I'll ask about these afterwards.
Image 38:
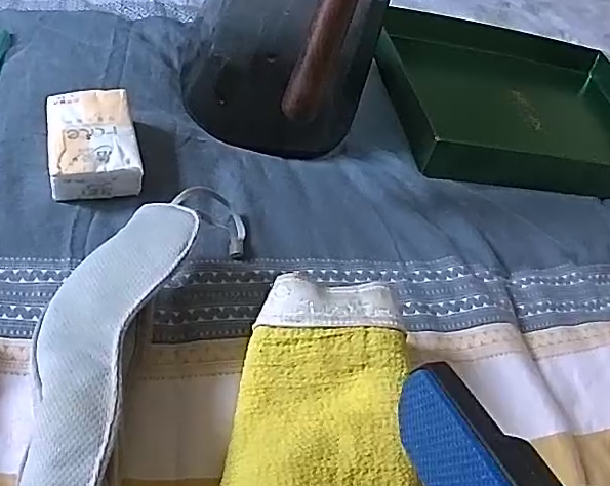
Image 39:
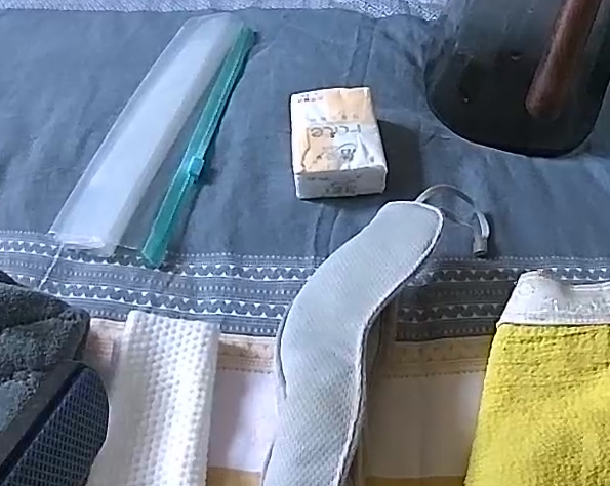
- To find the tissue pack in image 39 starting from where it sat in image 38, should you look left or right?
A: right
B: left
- A
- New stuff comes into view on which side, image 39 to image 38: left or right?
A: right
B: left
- A
